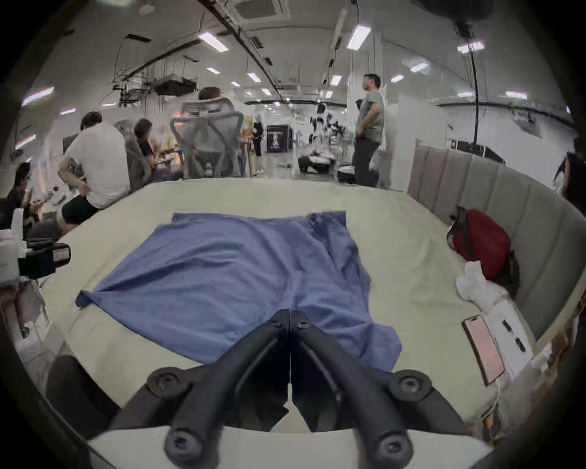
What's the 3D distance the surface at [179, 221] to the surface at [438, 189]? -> 1142 mm.
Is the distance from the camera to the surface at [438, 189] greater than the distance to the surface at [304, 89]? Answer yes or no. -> No.
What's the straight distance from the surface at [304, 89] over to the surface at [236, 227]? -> 8207 mm.
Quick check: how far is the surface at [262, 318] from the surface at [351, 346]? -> 140 mm.
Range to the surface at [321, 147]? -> 3445 mm.
